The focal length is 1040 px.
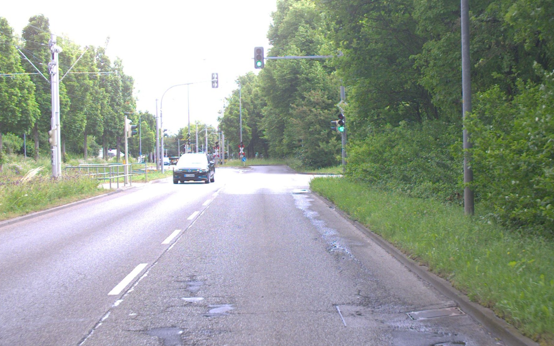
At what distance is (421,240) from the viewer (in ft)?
48.6

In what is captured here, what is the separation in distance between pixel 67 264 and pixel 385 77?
17.9 meters

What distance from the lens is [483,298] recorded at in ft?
32.0

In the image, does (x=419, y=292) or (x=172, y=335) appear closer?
(x=172, y=335)

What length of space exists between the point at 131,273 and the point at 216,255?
7.55 ft

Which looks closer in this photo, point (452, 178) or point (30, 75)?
point (452, 178)

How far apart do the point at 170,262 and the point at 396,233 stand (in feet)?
13.2

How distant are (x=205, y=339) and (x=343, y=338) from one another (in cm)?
115

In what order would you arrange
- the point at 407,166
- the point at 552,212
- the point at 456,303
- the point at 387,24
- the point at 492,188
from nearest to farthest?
the point at 456,303, the point at 552,212, the point at 492,188, the point at 407,166, the point at 387,24

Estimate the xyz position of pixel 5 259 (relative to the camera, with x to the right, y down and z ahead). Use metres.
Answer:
(-3.87, 1.23, 14.85)

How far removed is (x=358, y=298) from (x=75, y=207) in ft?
58.5

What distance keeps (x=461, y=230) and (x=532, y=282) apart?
19.6ft

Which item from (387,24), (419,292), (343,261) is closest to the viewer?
(419,292)

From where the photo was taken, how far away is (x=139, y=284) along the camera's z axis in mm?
11920

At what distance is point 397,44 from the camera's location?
1250 inches

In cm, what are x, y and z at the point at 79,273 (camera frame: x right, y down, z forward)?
(-251, 128, 1326)

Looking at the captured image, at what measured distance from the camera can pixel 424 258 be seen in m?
13.5

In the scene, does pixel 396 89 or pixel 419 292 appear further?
pixel 396 89

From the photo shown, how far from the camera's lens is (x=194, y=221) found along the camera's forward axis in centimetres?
2282

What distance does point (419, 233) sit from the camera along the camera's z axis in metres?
15.6

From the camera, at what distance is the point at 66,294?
37.0 ft

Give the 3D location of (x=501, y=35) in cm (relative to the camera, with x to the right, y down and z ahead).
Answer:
(491, -298, 2276)

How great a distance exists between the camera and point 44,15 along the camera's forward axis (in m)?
74.2
